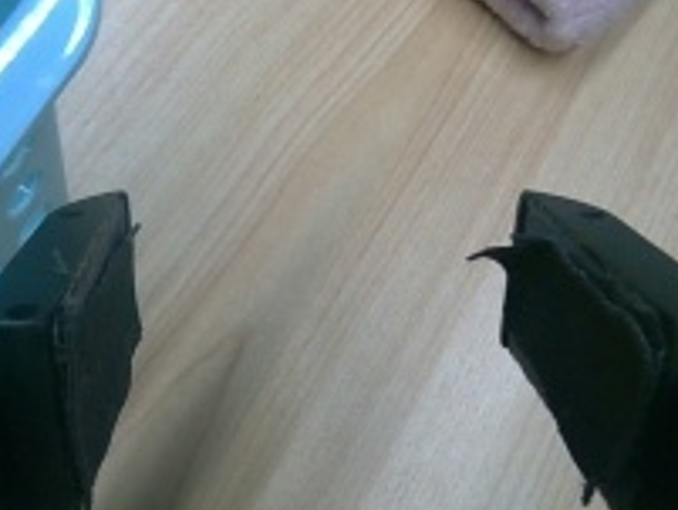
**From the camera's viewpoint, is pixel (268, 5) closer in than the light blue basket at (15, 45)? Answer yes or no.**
No

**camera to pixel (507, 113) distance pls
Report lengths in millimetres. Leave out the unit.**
203

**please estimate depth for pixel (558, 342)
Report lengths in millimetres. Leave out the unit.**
95

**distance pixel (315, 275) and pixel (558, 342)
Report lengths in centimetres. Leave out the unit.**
8.6

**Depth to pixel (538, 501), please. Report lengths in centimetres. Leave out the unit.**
16.8

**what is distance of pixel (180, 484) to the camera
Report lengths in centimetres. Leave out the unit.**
15.1

